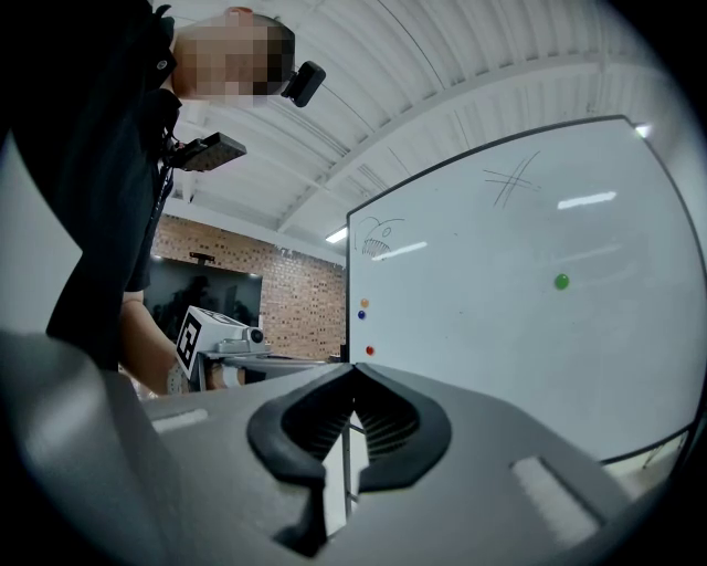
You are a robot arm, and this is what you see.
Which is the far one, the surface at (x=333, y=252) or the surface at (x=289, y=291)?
surface at (x=333, y=252)
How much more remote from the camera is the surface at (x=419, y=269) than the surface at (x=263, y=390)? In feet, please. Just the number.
1.3
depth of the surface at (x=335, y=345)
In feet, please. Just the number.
9.9
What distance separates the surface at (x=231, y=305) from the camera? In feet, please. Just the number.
4.6
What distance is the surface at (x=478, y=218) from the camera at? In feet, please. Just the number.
1.2
